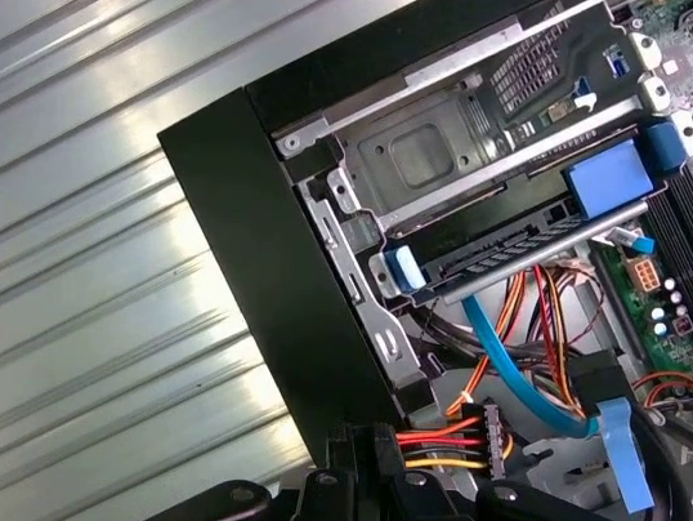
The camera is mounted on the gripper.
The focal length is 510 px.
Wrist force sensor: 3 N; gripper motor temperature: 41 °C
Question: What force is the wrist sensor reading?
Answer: The wrist force sensor reads 3 N.

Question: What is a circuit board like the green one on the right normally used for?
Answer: Connecting electronic components

Question: what depth is the spot at (x=170, y=369) at
Answer in mm. Leave out the unit.
Answer: 358

Question: What's the distance between the spot at (x=166, y=117) and the point @ (x=508, y=248), in mm? Leave out the unit.
Answer: 260

Question: Report the depth value at the spot at (x=262, y=57). Answer in mm. Leave out the unit.
Answer: 347

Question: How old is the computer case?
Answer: The photo can't show its age.

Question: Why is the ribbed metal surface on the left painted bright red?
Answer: It isn't red; it's silvery grey.

